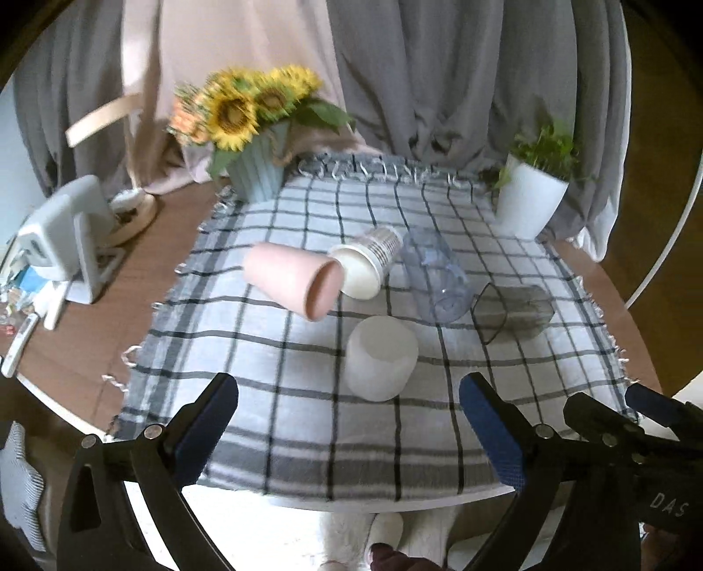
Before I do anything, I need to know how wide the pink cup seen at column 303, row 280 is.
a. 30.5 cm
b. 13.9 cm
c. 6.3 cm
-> c
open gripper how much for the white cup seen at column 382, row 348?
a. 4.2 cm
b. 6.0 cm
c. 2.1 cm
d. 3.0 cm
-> b
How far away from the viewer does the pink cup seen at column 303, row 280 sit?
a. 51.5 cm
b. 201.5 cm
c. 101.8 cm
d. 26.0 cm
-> d
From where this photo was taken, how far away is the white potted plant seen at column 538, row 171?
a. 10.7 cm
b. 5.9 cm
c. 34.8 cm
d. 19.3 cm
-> c
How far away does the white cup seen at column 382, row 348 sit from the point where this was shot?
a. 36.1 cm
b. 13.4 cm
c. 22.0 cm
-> c
